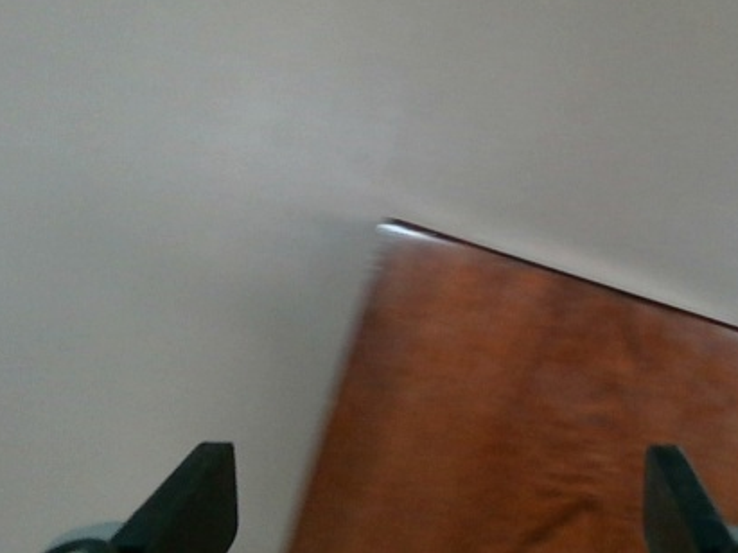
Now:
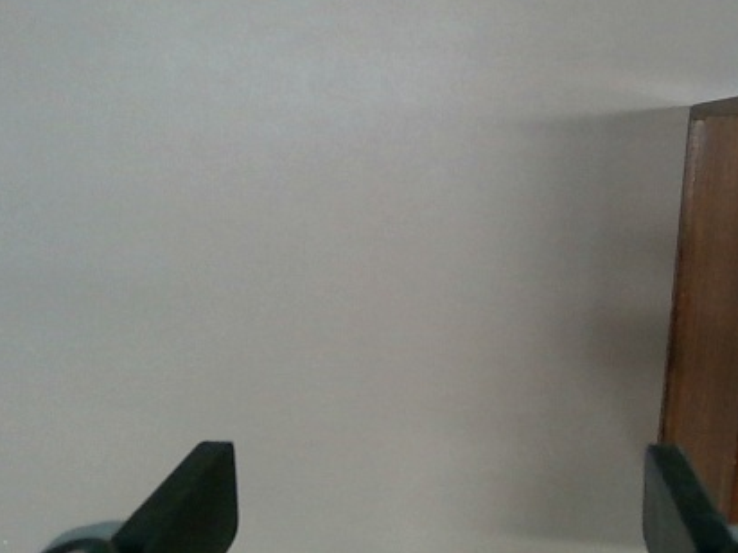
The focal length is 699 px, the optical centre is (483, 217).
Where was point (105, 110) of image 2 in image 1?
out of view
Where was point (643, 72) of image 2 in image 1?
[417, 191]
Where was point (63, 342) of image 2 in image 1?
out of view
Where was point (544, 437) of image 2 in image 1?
[243, 525]
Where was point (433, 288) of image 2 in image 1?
[180, 346]
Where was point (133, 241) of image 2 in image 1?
out of view
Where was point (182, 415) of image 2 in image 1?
out of view
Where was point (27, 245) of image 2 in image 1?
out of view
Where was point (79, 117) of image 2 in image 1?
out of view
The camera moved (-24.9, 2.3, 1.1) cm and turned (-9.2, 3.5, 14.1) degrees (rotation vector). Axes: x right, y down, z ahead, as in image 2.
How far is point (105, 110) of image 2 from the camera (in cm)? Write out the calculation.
Match in image 1: out of view, so can't triangulate
Estimated depth ≈ 63.1 cm
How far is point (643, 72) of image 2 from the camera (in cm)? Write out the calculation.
Match in image 1: (417, 191)
Lens distortion: small
Without the rotation = (417, 191) rotated by (9.2, -3.5, -14.1) degrees = (354, 100)
Parallax in x = 354 − 643 = -289 px
Pixels from centre = 354 − 483 = -129 px
Depth = (focal length × move right − pixels from centre × move ahead) ÷ parallax = (699 × (-24.9) − (-129) × 1.1) ÷ (-289) = (-17405.1 − (-141.9)) ÷ (-289) = -17263.2 ÷ (-289) = 59.7 cm
